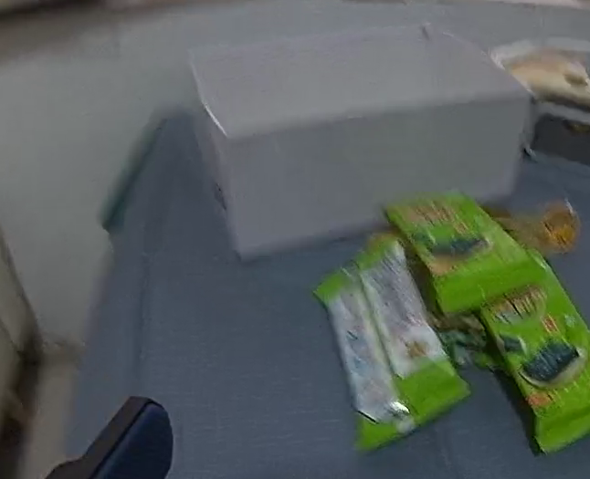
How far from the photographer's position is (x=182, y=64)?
30.36 inches

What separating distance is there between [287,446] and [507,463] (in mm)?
140

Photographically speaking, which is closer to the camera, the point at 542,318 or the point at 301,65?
the point at 542,318

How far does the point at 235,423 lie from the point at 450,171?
0.973 ft

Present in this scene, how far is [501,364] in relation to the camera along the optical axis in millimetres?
370

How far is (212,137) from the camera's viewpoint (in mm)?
452

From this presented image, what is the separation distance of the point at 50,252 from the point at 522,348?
876 mm

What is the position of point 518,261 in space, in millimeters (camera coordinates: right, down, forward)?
(154, 16, 368)

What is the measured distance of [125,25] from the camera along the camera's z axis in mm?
731

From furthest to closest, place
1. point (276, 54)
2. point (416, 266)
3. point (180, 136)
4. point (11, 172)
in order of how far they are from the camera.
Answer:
point (11, 172), point (180, 136), point (276, 54), point (416, 266)

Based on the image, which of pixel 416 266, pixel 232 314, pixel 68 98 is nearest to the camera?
pixel 416 266

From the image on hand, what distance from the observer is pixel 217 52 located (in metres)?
0.570

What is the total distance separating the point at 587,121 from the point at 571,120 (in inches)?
0.73

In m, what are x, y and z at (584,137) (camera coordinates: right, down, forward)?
(0.314, -0.114, 0.549)

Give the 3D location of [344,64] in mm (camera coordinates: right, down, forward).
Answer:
(52, -200, 620)

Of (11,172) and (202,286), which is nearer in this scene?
(202,286)

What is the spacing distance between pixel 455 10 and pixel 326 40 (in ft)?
0.824

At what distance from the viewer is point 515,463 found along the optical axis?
31.6cm

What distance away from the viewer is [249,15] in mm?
732

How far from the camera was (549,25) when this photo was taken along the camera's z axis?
732 millimetres

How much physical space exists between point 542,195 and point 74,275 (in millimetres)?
832

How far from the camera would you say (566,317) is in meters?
0.356

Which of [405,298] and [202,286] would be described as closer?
[405,298]
